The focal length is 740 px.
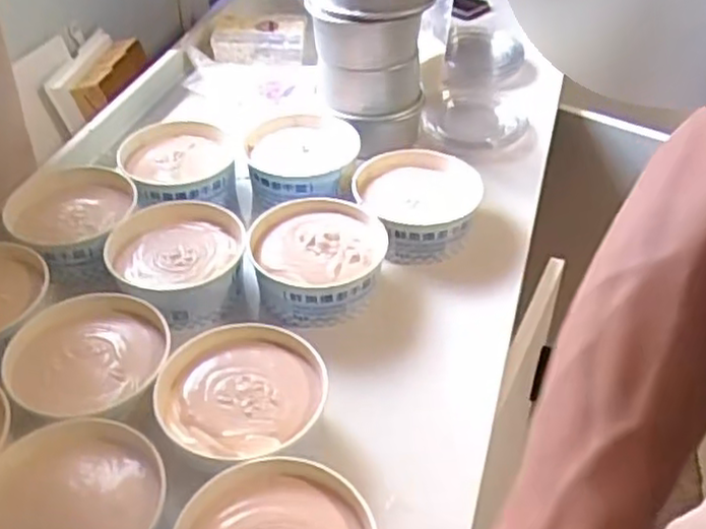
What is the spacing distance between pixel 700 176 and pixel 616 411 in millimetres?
105

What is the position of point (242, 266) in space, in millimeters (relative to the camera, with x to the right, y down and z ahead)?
(-125, 2, 829)

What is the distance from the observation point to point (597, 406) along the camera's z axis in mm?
297

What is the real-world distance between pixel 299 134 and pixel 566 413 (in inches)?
31.46

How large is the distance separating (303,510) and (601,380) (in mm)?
365

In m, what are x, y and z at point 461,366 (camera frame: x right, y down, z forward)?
(0.126, 0.118, 0.871)

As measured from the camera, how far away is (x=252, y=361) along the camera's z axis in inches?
28.64

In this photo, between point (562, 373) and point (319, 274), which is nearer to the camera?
point (562, 373)

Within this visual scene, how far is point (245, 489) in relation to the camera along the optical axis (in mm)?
608

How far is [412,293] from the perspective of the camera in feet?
2.882

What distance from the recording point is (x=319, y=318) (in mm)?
824

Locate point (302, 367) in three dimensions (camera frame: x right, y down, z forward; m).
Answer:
(-0.050, 0.100, 0.722)

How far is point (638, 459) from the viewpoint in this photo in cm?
28.5

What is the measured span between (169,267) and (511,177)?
1.602ft

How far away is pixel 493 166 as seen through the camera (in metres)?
1.041

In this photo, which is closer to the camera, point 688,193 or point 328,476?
point 688,193

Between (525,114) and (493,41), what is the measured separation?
0.668 feet

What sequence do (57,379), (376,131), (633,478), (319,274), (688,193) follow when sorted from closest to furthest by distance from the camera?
1. (633,478)
2. (688,193)
3. (57,379)
4. (319,274)
5. (376,131)

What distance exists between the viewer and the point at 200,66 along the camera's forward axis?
126.0 centimetres

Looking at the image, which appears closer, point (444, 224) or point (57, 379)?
point (57, 379)

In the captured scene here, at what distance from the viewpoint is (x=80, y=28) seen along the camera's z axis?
130.7 cm

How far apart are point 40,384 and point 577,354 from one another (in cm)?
54.1

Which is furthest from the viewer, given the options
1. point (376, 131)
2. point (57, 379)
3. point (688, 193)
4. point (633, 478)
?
point (376, 131)
